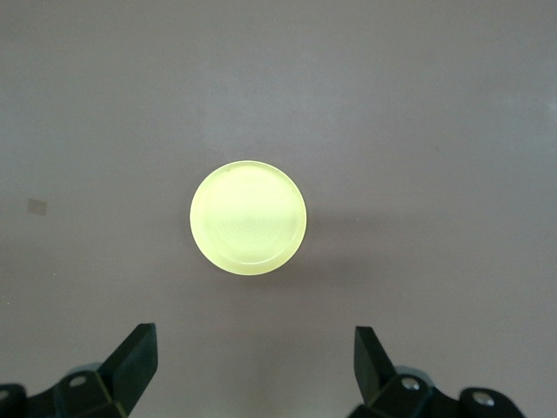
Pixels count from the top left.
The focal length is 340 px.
Under 1.1m from the camera, the spot at pixel x=160, y=359?
[a] No [b] Yes
=> b
Under 0.3m from the camera, the spot at pixel x=479, y=66?
[a] Yes [b] No
=> b
Under 1m from the camera, the spot at pixel x=160, y=308?
[a] Yes [b] No
=> a
